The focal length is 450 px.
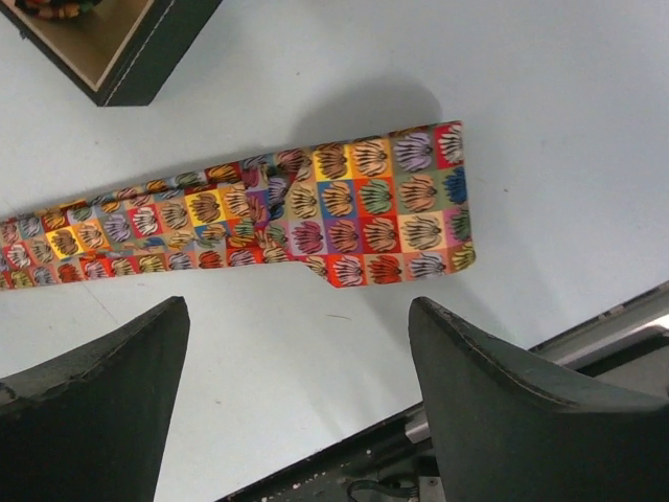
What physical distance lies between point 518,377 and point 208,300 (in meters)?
0.251

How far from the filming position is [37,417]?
6.2cm

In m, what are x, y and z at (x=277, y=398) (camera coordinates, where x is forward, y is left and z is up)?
(0.319, 0.041, -0.106)

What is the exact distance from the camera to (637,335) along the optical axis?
26.2 centimetres

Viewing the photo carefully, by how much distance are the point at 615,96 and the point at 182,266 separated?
0.262 m

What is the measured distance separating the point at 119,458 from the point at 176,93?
228 millimetres

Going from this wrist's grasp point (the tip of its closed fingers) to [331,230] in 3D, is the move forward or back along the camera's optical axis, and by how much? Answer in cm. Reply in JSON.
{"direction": "forward", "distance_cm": 10.6}

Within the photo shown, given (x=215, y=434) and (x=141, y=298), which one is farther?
(x=215, y=434)

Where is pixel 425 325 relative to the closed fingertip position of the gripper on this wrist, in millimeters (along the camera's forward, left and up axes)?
(-19, -39, -3)

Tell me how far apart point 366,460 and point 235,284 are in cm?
15.5

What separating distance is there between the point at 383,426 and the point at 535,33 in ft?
0.822

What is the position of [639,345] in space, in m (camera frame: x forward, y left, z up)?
(0.264, -0.170, -0.053)

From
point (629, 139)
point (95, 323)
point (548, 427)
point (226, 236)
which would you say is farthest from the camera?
point (95, 323)

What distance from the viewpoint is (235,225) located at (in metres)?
0.272

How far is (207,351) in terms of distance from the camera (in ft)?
1.037

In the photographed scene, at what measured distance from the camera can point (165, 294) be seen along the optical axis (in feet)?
1.010

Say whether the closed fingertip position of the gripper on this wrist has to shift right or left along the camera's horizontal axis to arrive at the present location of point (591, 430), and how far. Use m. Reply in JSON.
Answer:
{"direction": "right", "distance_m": 0.044}

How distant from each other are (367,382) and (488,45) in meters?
0.211

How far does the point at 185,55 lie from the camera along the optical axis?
0.256m

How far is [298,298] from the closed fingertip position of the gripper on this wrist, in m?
0.144

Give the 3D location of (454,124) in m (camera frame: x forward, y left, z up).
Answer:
(0.222, -0.057, 0.061)

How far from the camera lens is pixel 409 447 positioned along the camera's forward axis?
308 millimetres

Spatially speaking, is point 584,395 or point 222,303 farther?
point 222,303

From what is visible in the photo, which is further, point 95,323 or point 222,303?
point 95,323

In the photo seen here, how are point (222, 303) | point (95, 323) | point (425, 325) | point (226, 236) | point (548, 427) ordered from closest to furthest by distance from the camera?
point (548, 427) < point (425, 325) < point (226, 236) < point (222, 303) < point (95, 323)

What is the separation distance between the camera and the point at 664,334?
0.261 metres

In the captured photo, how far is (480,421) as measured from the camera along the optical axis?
9.2 centimetres
